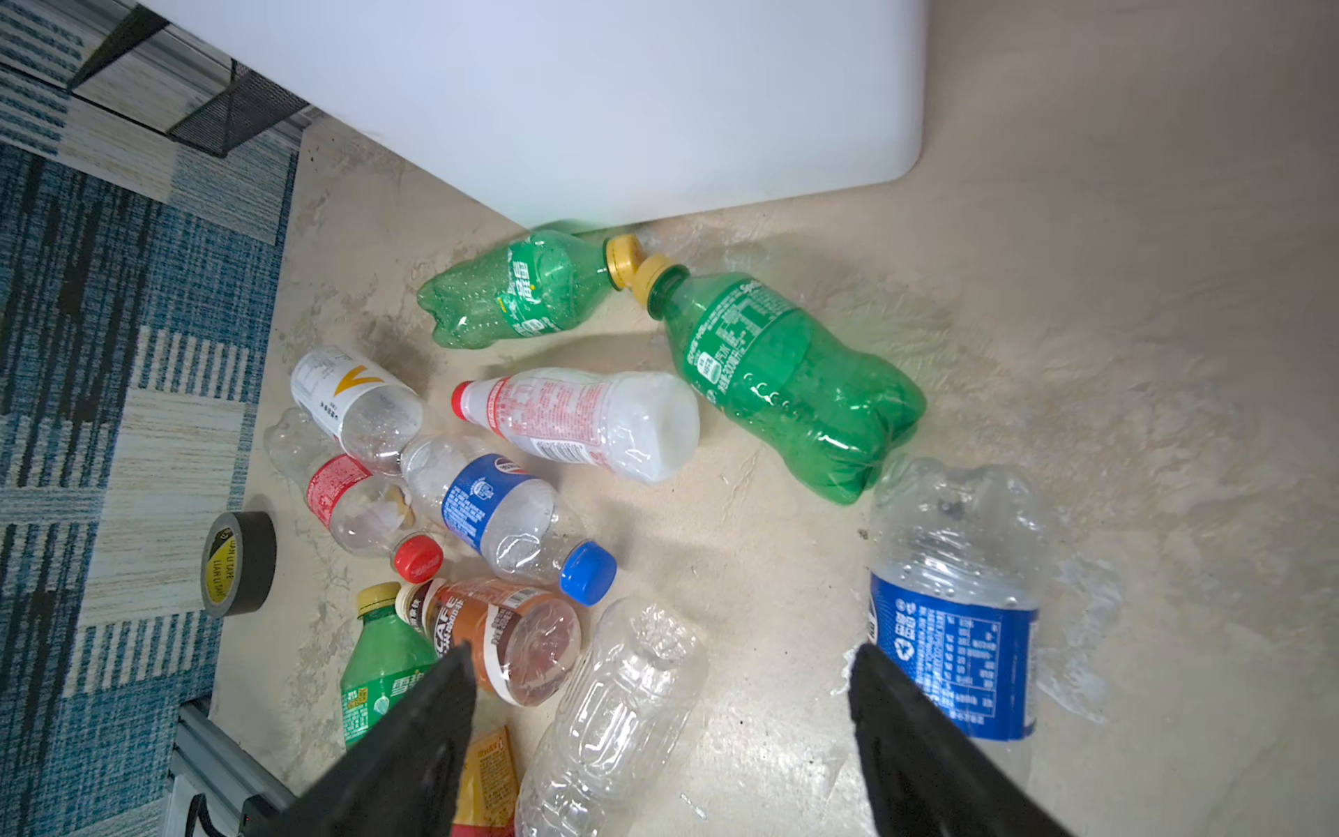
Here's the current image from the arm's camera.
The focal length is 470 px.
> If the blue-capped bottle at (964,527) stays put, which way does the white-and-green label at (746,309) go to reach it, right or left?
right
> Should the blue-capped bottle at (964,527) go down or up in the frame in order to reach the green bottle at (820,399)?
up
> Vertically in the frame, which direction is the blue-capped bottle at (964,527) from the white-and-green label at (746,309): down or up?
down
